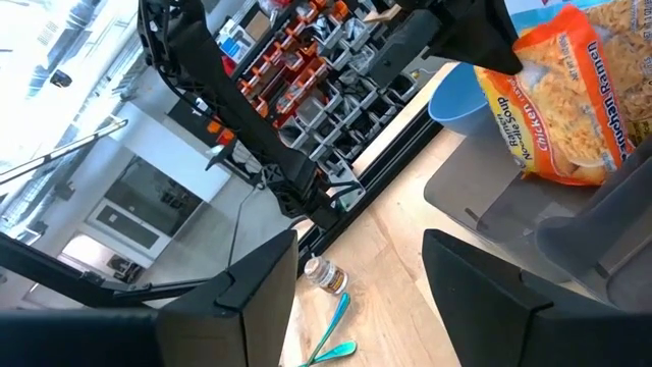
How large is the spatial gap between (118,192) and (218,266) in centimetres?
254.5

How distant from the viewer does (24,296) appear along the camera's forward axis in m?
3.950

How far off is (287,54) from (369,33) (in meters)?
0.513

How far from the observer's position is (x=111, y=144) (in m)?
4.770

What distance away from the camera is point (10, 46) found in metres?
2.993

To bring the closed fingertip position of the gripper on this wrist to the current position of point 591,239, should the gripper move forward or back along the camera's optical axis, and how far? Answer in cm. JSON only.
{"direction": "forward", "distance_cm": 12.5}

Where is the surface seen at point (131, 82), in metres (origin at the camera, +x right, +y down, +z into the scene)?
(-2.795, -1.481, 4.669)

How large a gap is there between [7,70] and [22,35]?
373 mm

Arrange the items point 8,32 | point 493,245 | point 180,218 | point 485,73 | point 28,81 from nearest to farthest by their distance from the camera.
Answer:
1. point 485,73
2. point 493,245
3. point 8,32
4. point 28,81
5. point 180,218

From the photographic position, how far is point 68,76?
372.5 centimetres

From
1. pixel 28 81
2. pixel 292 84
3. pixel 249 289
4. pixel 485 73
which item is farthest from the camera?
pixel 28 81

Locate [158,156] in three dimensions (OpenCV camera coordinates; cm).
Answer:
(-256.9, -44.2, 498.4)

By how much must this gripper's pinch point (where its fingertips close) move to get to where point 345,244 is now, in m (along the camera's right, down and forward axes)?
(0.021, 0.081, 0.452)

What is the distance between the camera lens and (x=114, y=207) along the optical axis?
15.958ft

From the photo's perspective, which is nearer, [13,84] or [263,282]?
[263,282]

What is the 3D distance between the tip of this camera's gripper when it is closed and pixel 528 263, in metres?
0.235

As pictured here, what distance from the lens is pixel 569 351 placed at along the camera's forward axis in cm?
4.9

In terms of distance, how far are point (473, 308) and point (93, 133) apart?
556.4 centimetres

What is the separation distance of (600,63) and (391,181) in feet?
1.203

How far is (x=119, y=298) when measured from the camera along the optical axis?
567 mm

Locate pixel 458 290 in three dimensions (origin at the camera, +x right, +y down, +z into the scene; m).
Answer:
(0.033, 0.026, 0.082)

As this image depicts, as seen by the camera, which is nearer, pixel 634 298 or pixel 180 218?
pixel 634 298

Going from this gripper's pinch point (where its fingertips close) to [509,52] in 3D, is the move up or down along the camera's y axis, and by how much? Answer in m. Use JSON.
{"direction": "up", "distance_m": 0.126}

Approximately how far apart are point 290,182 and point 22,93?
4242 millimetres

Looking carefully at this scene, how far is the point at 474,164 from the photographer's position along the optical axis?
35.6 cm

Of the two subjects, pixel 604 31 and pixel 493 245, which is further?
pixel 493 245

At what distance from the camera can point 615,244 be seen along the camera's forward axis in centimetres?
24.3
